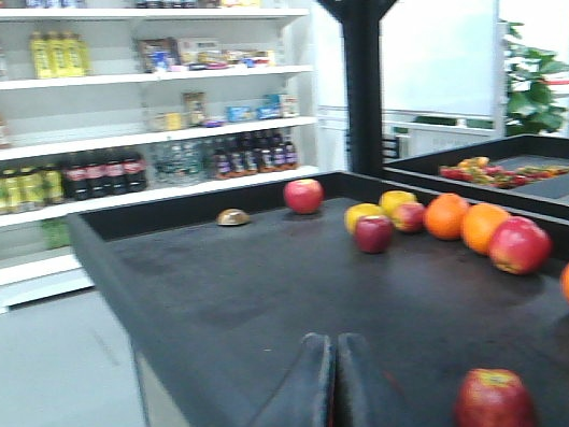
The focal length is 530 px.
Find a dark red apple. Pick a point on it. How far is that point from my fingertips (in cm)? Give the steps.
Where the fingertips would meet: pixel (333, 374), depth ≈ 12.0 cm
Dark red apple: pixel (494, 414), depth ≈ 46.8 cm
Ahead = object depth - fingertip depth = 46.8 - 12.0 = 34.8 cm
Right of the fingertips ≈ 14.1 cm
Down from the fingertips ≈ 12.2 cm
Straight-line distance = √(ahead² + right² + down²) = √(34.8² + 14.1² + 12.2²) = 39.5 cm
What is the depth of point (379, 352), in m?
0.69
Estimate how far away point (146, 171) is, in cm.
305.5
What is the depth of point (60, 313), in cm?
246.0
